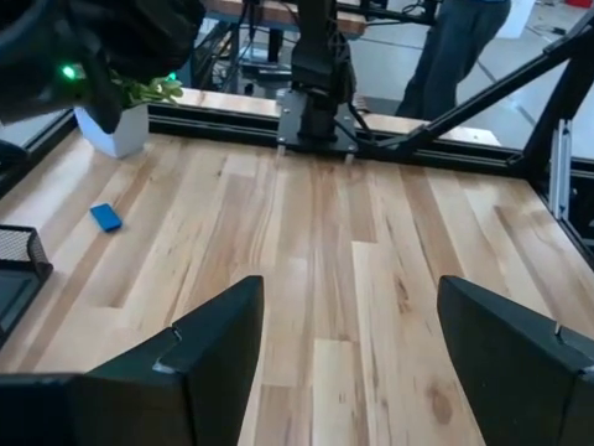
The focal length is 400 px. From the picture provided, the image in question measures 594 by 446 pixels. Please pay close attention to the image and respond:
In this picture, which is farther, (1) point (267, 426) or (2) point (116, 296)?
(2) point (116, 296)

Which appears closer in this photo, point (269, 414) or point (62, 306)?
point (269, 414)

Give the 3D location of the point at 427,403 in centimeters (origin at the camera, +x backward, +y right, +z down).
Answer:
(-33.2, 11.1, 15.3)

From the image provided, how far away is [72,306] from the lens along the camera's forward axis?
374 millimetres

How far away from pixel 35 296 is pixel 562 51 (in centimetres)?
69.0

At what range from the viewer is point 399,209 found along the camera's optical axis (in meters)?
0.547

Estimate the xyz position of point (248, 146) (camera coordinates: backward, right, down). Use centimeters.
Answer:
(-63.6, -7.5, -11.9)

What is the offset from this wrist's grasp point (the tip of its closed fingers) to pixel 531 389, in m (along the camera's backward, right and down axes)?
(0.042, 0.023, 0.009)

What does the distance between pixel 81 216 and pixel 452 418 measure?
0.437 meters

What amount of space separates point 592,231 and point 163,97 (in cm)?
75.3

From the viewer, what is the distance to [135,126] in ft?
1.846

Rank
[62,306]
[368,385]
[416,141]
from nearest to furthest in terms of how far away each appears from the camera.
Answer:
1. [368,385]
2. [62,306]
3. [416,141]

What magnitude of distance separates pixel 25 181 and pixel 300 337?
1.293 ft

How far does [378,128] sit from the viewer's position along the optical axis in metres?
0.728

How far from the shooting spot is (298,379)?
33.9cm

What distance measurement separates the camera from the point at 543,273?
0.476 meters

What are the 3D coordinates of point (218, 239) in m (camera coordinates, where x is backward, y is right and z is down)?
(-0.463, -0.088, 0.019)

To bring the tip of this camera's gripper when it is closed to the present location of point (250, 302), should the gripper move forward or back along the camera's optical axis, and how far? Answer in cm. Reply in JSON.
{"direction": "back", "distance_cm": 2.1}

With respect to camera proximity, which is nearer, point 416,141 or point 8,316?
point 8,316

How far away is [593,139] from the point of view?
2581 mm

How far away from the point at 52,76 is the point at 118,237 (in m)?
0.277

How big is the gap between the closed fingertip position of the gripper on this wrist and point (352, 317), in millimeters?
299

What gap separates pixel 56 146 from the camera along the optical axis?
0.574 metres

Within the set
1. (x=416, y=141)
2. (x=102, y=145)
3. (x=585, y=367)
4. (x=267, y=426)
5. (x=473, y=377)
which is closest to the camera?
(x=585, y=367)

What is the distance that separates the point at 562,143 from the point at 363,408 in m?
0.512

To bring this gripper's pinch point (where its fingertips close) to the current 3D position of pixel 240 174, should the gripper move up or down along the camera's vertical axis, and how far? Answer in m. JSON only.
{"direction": "up", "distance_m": 0.089}

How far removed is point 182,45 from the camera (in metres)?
0.236
